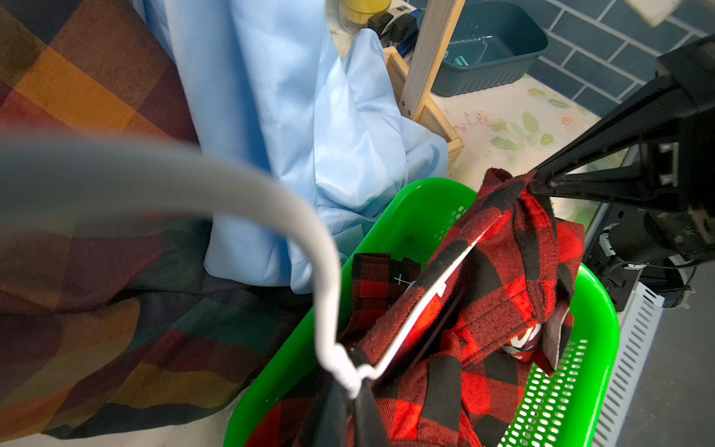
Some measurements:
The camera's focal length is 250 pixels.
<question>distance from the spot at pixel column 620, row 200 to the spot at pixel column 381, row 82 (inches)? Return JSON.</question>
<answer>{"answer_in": 14.1}</answer>
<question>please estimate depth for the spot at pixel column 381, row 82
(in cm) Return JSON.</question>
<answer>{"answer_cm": 42.0}</answer>
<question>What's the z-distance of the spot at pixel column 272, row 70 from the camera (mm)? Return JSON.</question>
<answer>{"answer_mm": 81}</answer>
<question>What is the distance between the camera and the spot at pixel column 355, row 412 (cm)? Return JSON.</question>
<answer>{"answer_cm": 7.0}</answer>
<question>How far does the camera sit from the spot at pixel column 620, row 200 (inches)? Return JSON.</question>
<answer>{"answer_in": 6.7}</answer>
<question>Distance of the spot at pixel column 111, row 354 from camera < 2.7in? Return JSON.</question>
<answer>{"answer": false}</answer>
